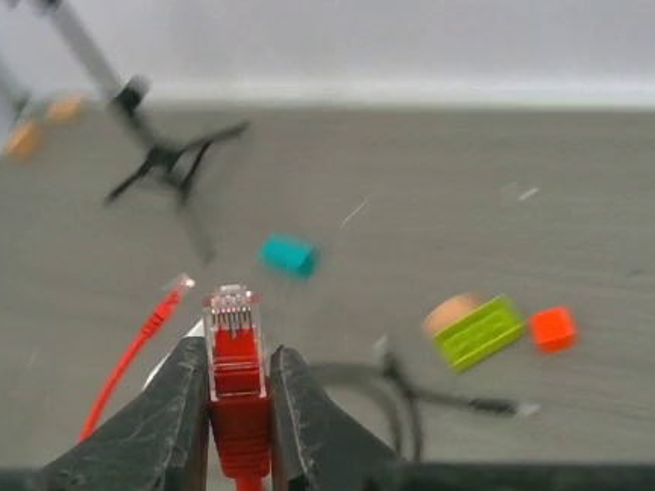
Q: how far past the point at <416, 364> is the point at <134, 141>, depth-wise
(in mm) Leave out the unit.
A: 263
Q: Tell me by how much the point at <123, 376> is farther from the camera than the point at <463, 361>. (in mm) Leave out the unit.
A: 89
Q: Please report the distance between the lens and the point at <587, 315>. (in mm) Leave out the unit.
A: 550
